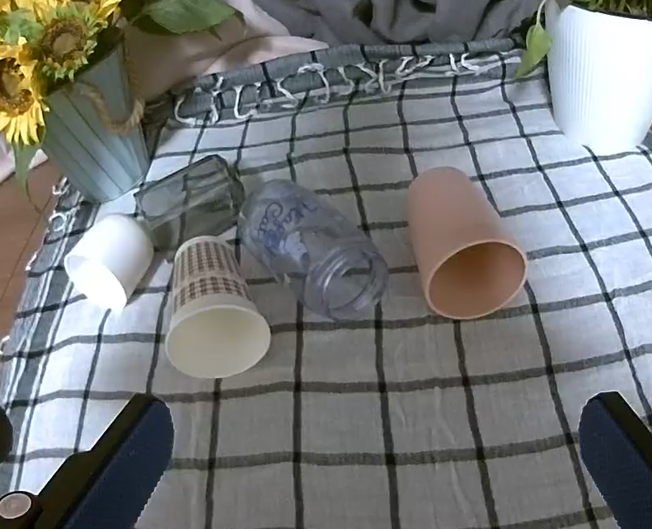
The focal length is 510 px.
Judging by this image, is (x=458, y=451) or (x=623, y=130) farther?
(x=623, y=130)

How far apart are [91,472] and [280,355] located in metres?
0.29

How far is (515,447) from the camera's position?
0.942 feet

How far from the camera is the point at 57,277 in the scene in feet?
1.57

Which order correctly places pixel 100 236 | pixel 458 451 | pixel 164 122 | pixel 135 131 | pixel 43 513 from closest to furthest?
pixel 43 513
pixel 458 451
pixel 100 236
pixel 135 131
pixel 164 122

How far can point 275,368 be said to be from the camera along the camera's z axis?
36.4cm

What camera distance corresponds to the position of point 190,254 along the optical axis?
378 millimetres

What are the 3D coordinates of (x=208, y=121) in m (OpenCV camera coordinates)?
(-0.151, -0.180, 0.616)

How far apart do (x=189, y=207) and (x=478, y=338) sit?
0.27 m

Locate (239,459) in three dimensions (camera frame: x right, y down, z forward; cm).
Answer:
(-6.0, 13.0, 32.1)

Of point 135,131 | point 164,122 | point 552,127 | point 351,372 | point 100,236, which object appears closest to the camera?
point 351,372

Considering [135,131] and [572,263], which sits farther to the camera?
[135,131]

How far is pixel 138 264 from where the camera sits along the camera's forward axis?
1.393 feet

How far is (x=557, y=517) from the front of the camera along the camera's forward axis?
0.25 metres

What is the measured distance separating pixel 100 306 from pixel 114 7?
0.901 ft

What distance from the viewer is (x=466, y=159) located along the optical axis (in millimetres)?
477

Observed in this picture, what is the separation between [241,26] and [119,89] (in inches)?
7.72

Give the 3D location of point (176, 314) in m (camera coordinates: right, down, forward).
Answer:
(-0.101, 0.034, 0.333)

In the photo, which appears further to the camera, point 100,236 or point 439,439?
point 100,236

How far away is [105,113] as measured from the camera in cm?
46.5

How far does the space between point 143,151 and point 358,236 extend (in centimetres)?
33.9

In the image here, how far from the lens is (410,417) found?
318 millimetres

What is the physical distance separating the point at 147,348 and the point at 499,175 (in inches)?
13.73
